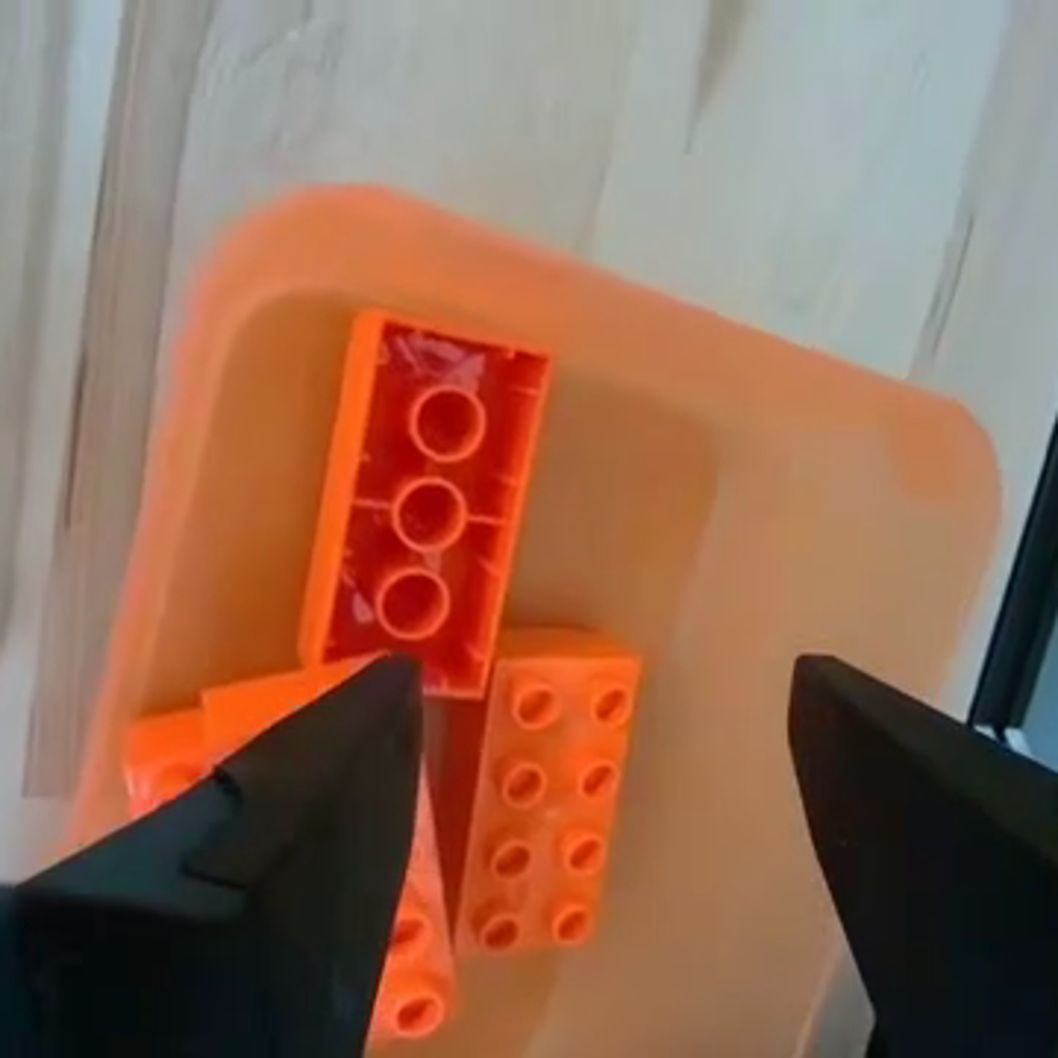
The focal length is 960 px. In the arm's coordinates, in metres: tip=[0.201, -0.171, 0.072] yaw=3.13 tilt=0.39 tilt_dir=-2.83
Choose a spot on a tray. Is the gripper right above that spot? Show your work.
Tray: pixel (824, 442)
Going straight down, the gripper lands at: (459, 570)
Error right in the picture ≈ 0.100 m
Error up in the picture ≈ 0.014 m
Picture right, in the arm's axes = (cos(yaw), sin(yaw)) = (cos(3.13), sin(3.13)) = (-1.000, 0.012)
Picture up, in the arm's axes = (-sin(yaw), cos(yaw)) = (-0.012, -1.000)
Move = error right · picture right + error up · picture up = 0.100 · (-1.000, 0.012) + 0.014 · (-0.012, -1.000) = (-0.100, -0.013) m
Goal = tip + move = (0.201, -0.171) + (-0.100, -0.013) = (0.101, -0.184) m
Length of the move = √((-0.100)² + (-0.013)²) = 0.101 m
Lined up (within 0.02 m)? 0.101 ≥ 0.02, so no
